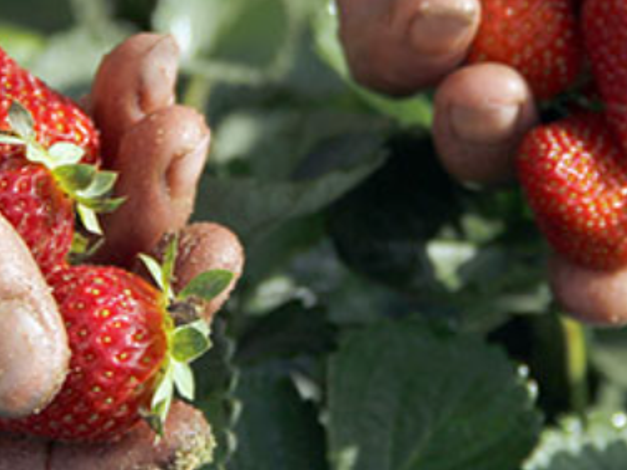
* **the green strawberry calyx seen at <181, 330> maximum length:** 3.1 cm
